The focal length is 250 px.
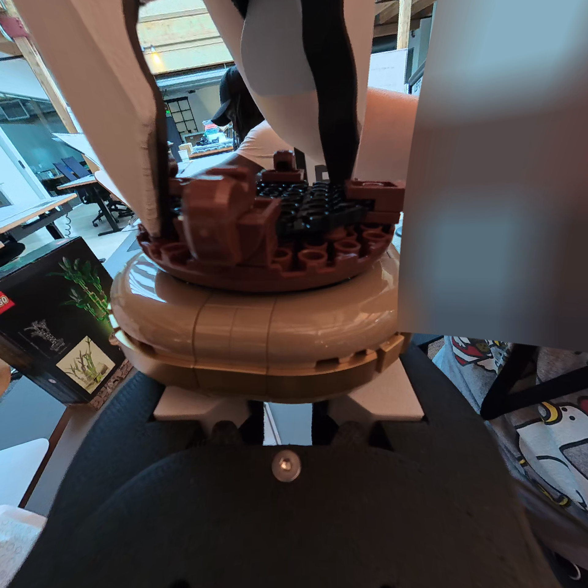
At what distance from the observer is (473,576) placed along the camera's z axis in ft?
0.123

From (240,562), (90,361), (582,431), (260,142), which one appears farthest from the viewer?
(90,361)

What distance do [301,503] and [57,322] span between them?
529 mm

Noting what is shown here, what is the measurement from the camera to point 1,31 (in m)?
4.040

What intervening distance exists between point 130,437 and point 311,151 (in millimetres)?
129

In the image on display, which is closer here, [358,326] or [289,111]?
[358,326]

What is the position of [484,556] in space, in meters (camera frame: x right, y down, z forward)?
(0.030, 0.042, 0.039)

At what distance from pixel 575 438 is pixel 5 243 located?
9.565ft

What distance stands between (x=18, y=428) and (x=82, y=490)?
0.645m

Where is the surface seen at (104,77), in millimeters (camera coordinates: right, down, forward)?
(-35, -39, 45)

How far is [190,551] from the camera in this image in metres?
0.040

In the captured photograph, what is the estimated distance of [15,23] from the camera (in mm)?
4057

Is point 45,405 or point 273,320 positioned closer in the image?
point 273,320

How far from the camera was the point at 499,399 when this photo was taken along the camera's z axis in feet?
0.218

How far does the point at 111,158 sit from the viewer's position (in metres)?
0.053

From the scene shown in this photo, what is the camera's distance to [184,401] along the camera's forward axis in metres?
0.068

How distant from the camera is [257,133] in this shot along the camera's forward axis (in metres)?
0.416

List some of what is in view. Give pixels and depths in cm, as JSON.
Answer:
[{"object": "brown studded disc", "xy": [318, 264], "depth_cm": 5.5}, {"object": "round Lego model", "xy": [254, 327], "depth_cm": 5.3}, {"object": "black studded plate", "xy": [311, 206], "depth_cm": 7.0}, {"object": "black Lego box", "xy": [57, 318], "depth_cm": 40.4}]
